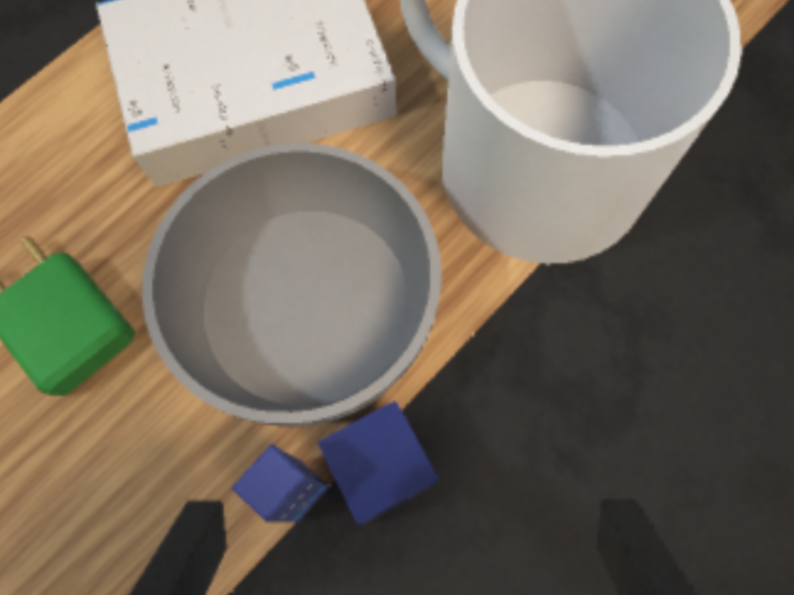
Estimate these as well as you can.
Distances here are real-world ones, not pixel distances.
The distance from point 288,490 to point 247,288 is 9.8 cm.
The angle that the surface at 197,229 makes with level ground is 78°.
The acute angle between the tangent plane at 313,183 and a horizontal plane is 75°.
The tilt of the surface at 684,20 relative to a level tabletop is 90°.
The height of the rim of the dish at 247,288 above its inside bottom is 3.2 cm.
